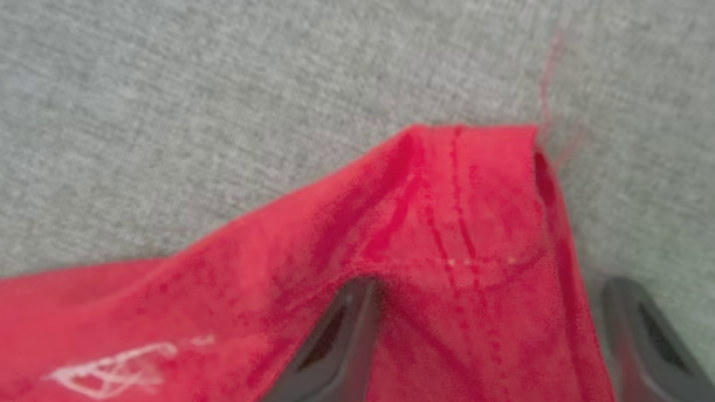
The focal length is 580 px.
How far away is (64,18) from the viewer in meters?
0.113

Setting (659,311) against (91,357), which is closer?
(659,311)

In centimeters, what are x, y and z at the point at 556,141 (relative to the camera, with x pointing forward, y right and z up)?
(9.2, 3.3, 1.0)

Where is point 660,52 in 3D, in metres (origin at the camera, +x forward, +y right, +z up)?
(0.090, 0.050, 0.025)

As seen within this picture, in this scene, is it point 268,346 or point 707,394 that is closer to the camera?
point 707,394

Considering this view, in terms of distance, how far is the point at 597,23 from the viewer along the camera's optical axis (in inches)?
3.66

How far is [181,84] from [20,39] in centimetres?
3.0

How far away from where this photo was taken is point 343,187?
97mm

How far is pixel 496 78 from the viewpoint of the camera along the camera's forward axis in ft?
0.312

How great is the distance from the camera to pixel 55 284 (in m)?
0.108

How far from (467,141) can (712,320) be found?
0.051 m

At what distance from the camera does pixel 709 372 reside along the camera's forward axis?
83mm

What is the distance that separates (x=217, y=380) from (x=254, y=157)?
38 mm

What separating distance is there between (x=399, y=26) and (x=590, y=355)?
0.064 metres

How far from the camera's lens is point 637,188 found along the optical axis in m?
0.089

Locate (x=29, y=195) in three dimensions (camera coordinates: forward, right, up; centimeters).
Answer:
(11.1, -5.5, 0.0)

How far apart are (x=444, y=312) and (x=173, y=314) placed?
1.78 inches

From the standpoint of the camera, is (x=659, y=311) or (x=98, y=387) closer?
(x=659, y=311)

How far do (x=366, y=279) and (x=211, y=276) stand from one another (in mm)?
25

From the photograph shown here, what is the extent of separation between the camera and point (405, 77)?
9.9 centimetres

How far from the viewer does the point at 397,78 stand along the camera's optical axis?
99mm
